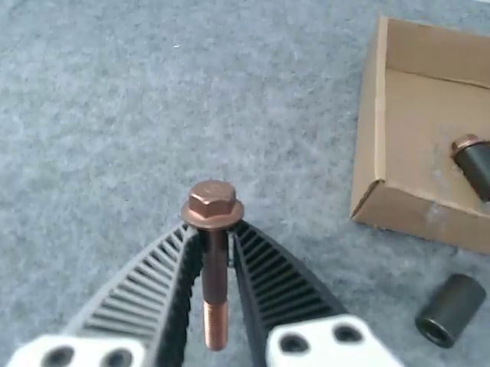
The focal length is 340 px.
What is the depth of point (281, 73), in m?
0.262
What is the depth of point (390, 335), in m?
0.158
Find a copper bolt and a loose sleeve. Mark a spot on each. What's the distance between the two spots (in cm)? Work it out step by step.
Copper bolt: pixel (212, 253), depth ≈ 11.4 cm
Loose sleeve: pixel (452, 310), depth ≈ 15.3 cm
Gap in the image plane ≈ 10.8 cm
Depth gap = 15.3 - 11.4 = 3.9 cm
Total distance = √(gap in the image plane² + depth gap²) = √(10.8² + 3.9²) = 11.5 cm
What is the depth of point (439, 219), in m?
0.169
